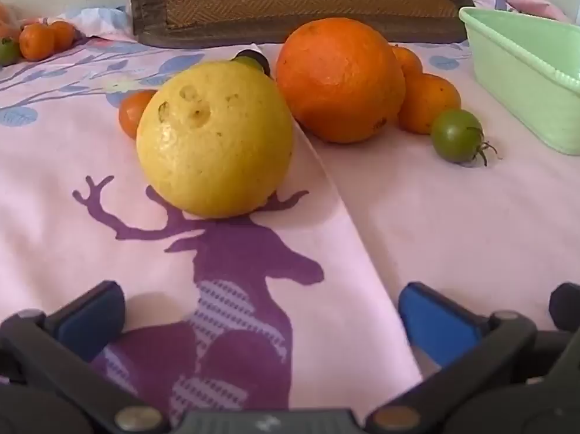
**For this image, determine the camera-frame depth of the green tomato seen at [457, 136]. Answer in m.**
0.207 m

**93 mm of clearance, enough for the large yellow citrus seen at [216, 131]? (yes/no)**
yes

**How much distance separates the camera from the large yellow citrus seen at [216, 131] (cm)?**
15.3 cm

